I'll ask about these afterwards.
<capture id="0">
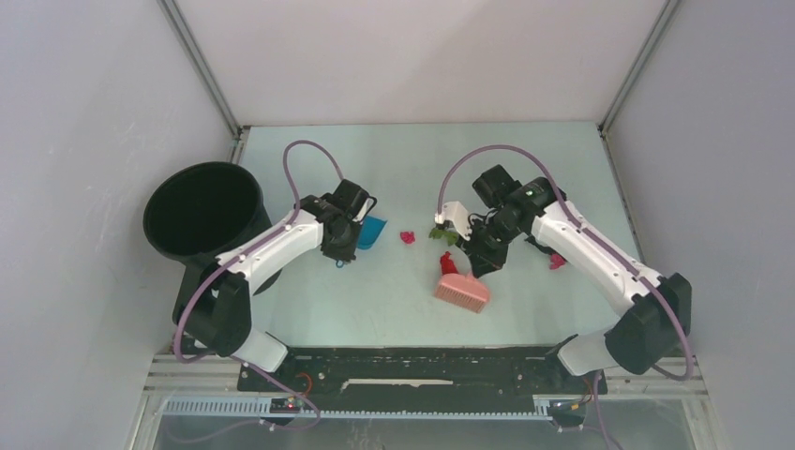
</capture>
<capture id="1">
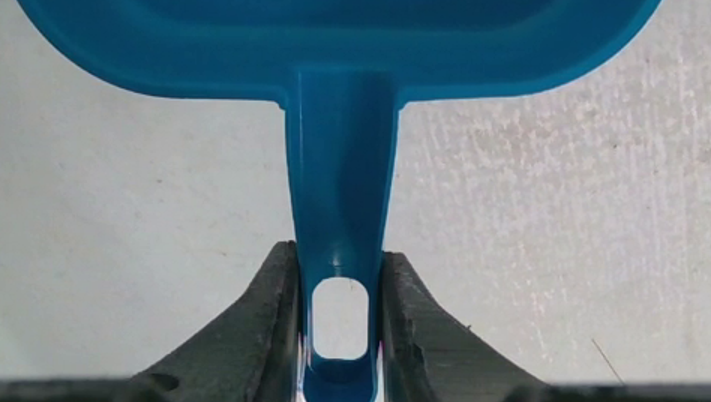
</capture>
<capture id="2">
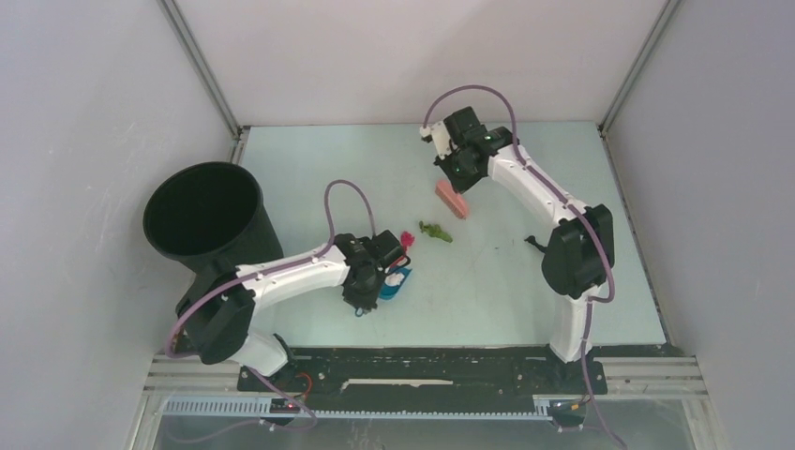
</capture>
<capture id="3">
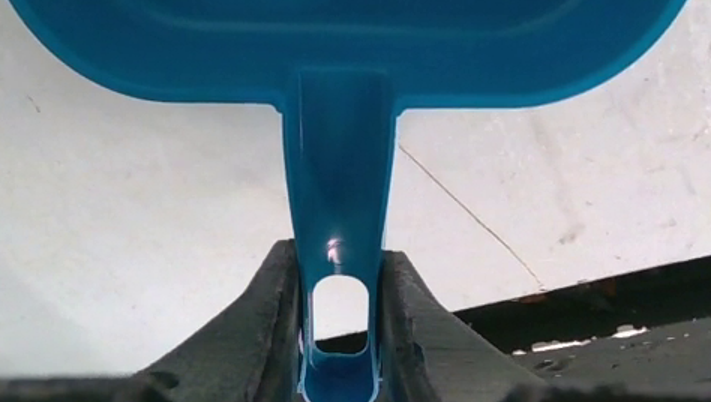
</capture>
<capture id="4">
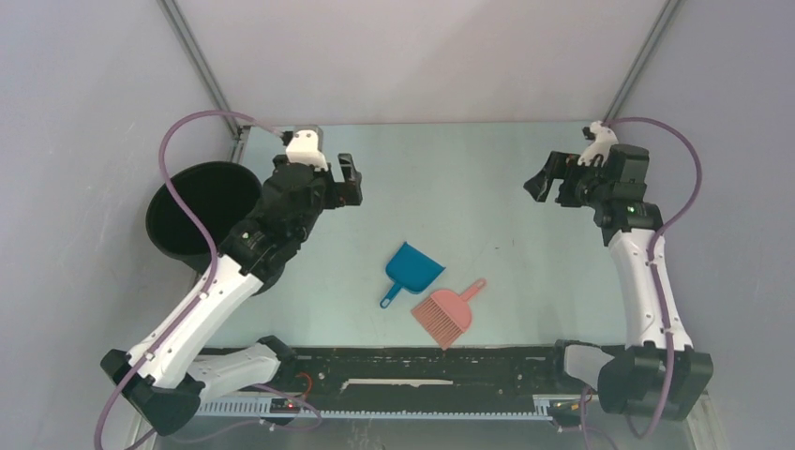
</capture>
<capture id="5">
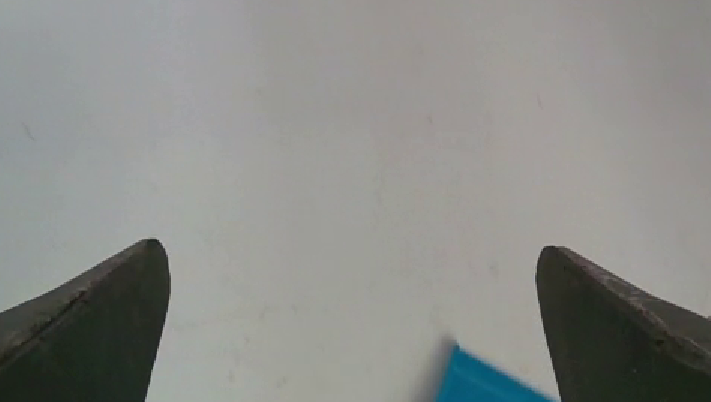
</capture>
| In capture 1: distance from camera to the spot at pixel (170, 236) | 0.24m |
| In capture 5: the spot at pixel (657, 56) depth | 0.61m |
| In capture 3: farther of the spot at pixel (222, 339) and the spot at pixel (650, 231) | The spot at pixel (650, 231) |
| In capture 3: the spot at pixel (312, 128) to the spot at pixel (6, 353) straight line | 0.19m |
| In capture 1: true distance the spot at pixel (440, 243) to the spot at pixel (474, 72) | 0.11m |
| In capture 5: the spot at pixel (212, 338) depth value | 0.45m |
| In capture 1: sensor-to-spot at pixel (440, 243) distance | 0.23m |
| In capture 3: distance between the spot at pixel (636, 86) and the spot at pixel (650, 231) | 0.05m |
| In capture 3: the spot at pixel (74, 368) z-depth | 0.25m |
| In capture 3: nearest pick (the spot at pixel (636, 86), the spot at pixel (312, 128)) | The spot at pixel (312, 128) |
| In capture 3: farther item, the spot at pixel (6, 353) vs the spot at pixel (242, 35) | The spot at pixel (6, 353) |
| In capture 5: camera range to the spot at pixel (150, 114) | 0.50m |
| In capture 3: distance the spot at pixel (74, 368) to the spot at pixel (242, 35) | 0.18m |
